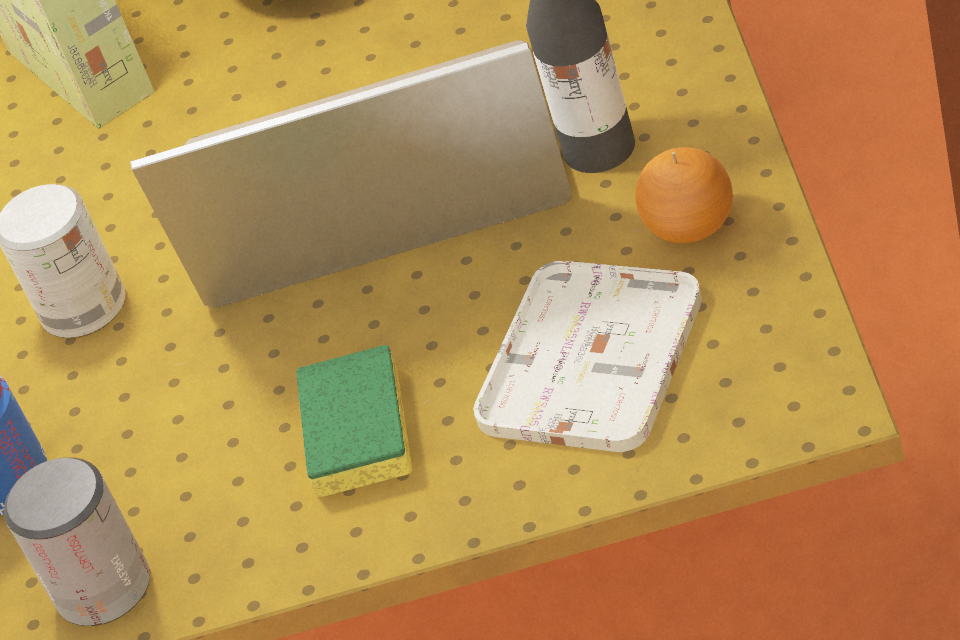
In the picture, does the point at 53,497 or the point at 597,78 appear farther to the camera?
the point at 597,78

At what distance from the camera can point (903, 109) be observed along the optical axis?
132.24 inches

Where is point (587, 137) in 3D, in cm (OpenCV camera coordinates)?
(8.6, -14.6, 200.4)

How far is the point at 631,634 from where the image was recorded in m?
2.861

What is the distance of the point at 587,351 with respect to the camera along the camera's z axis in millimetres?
1890

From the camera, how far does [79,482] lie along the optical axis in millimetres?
1769

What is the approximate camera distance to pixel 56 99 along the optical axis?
2272 millimetres

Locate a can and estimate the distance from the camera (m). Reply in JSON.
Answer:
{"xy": [77, 541], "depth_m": 1.754}

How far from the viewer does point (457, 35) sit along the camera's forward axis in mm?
2198

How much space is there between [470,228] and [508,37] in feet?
0.793

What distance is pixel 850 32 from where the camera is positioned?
3493mm

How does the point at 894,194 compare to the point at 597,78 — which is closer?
the point at 597,78

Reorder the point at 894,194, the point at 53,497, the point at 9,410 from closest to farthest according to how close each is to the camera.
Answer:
1. the point at 53,497
2. the point at 9,410
3. the point at 894,194

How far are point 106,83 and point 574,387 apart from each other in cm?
58.5

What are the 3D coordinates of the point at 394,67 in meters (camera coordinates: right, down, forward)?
(-0.075, -0.220, 2.188)

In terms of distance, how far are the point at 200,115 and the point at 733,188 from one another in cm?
50.6

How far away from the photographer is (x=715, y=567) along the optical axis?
2899 mm

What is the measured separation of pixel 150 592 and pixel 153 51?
25.18 inches
